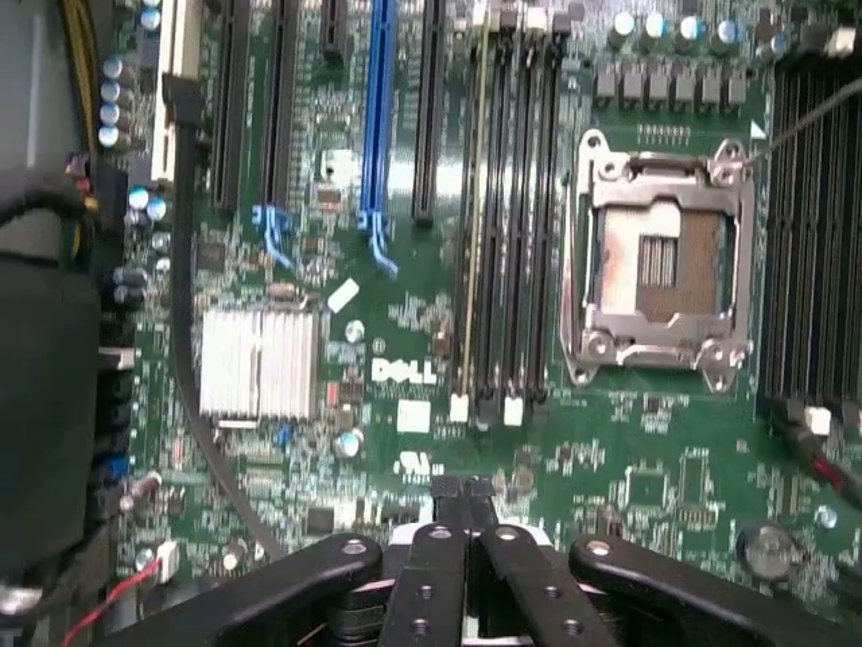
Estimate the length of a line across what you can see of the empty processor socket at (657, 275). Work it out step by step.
Actual size ≈ 8.5 cm
Opposite edges: (653, 366), (664, 152)
Size in the image = sqrt((664 - 653)^2 + (366 - 152)^2) = 214 px
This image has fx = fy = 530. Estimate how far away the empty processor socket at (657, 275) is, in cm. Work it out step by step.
Distance from the camera = focal length * actual size / size in the image = 530 * 8.5 / 214 = 21.1 cm
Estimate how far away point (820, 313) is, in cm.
21.1
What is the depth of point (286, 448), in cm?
21.6
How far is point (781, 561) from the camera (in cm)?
21.0
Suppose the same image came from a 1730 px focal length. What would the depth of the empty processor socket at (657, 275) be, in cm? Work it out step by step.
Distance from the camera = focal length * actual size / size in the image = 1730 * 8.5 / 214 = 68.7 cm
